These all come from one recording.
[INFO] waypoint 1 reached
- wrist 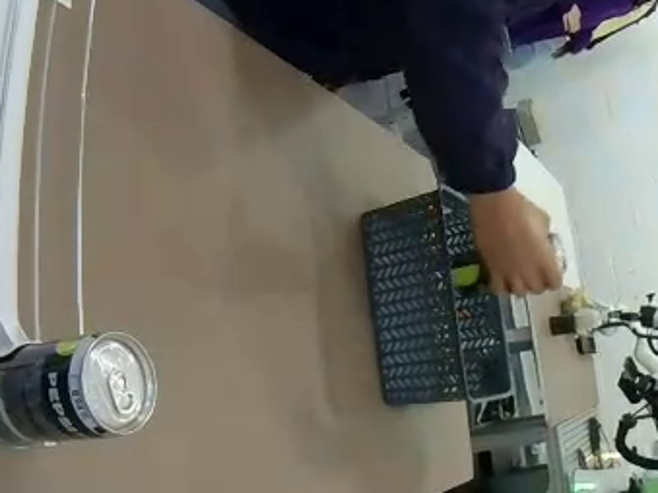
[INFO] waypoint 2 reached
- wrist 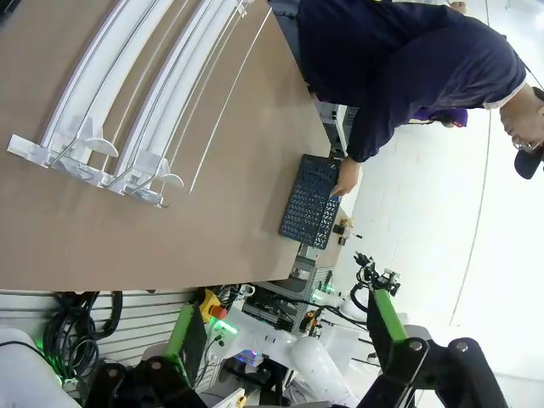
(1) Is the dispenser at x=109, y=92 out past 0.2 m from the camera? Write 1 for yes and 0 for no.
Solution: 1
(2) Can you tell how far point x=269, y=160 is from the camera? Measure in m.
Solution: About 0.77 m.
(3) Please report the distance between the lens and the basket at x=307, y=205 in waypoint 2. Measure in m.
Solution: Around 0.92 m.
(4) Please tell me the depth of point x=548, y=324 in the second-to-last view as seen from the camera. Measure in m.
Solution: Around 2.64 m.
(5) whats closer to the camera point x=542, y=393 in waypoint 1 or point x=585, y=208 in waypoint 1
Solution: Point x=542, y=393 in waypoint 1, by the look of it.
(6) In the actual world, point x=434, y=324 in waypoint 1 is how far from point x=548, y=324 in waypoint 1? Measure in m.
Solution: That's roughly 1.89 m.
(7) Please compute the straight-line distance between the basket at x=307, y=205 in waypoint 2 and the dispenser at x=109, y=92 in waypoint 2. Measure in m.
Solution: Roughly 0.70 m.
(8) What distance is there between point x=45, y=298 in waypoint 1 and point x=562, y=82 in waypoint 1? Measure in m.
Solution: It comes to 4.72 m.
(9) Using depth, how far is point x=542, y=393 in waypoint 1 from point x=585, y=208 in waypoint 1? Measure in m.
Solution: Estimated: 2.34 m.
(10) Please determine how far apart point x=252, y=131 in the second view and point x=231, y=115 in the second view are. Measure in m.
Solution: ~0.10 m
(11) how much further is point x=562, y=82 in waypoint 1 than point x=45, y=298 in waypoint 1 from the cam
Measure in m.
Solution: It's 4.18 m farther away.
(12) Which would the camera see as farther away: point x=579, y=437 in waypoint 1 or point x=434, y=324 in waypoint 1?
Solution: That's point x=579, y=437 in waypoint 1.
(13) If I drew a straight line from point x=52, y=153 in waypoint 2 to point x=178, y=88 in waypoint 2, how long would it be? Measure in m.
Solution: That's roughly 0.21 m.
